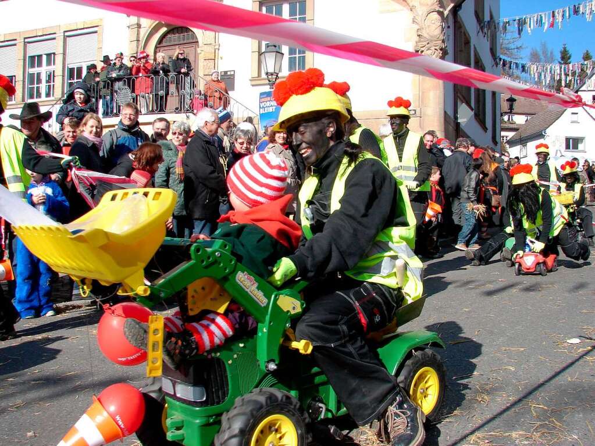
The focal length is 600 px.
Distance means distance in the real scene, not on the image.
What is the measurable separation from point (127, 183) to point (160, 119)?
11.2ft

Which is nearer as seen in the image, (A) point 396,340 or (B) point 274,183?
(B) point 274,183

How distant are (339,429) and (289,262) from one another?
3.43 ft

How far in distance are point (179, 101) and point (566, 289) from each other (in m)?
12.1

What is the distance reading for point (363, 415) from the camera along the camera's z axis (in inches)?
112

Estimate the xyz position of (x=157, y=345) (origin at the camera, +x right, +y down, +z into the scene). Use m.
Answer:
(-0.52, 0.46, 2.24)

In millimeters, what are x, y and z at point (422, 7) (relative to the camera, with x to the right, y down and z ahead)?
(3452, -5957, 16641)

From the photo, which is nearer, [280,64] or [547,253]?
[547,253]

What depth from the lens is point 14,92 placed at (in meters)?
5.17

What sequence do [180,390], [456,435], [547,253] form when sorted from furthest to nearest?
1. [547,253]
2. [456,435]
3. [180,390]

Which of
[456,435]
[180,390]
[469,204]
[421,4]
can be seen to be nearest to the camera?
[180,390]

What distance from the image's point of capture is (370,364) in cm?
287

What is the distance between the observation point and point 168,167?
22.3 feet

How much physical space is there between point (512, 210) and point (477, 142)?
1813 centimetres

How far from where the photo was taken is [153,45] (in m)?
19.9

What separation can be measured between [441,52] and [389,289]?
48.5 ft

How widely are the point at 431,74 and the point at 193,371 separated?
1824 mm

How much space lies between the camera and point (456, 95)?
1992 cm

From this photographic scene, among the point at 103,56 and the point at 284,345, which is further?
the point at 103,56

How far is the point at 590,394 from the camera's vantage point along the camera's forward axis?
3.79 meters

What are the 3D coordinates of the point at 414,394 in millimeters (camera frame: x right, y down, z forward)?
(623, 914, 3211)

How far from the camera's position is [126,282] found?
2.17m

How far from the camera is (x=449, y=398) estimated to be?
3.76 metres
